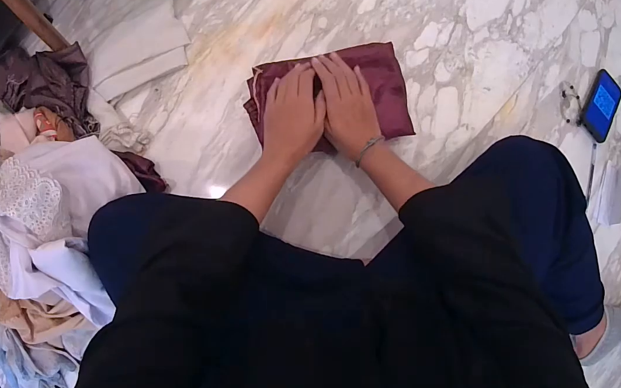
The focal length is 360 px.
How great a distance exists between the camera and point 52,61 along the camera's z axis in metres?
0.534

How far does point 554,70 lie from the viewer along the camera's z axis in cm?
58.3

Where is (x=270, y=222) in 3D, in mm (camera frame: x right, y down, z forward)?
(-67, 48, 597)

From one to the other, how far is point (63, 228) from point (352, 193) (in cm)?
45.3

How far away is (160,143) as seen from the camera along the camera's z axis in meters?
0.609

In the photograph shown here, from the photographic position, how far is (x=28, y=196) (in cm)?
38.8

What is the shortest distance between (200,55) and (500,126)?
577 millimetres

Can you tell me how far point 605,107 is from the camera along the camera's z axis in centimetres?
55.4

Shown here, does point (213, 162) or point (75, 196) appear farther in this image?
point (213, 162)

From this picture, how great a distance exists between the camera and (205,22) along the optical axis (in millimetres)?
618

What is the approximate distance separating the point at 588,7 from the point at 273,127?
803 mm

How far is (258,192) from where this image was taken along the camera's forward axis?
0.452 m

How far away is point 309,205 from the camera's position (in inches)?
23.57

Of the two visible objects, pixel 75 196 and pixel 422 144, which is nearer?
pixel 75 196

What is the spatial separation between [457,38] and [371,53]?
196 millimetres

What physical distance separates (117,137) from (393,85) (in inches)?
19.51

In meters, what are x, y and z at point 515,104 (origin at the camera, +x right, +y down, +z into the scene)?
(0.393, -0.157, 0.588)

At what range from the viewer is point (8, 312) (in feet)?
1.573

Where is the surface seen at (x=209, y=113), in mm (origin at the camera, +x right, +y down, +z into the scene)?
(-179, -141, 607)

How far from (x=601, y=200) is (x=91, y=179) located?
0.946 m

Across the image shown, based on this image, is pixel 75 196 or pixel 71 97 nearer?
pixel 75 196
